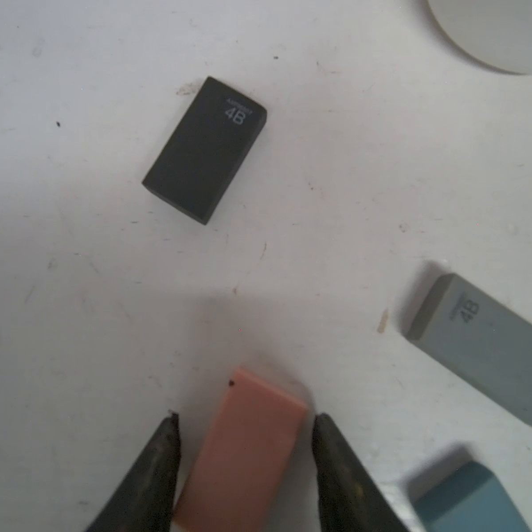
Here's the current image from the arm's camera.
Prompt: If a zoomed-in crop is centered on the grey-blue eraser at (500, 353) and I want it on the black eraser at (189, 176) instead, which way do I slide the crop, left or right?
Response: Left.

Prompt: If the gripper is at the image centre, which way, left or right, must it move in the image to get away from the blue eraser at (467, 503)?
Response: Left.

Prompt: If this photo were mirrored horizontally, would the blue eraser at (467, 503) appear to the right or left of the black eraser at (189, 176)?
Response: Left.

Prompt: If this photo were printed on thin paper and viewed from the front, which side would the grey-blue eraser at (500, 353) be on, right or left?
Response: Right.

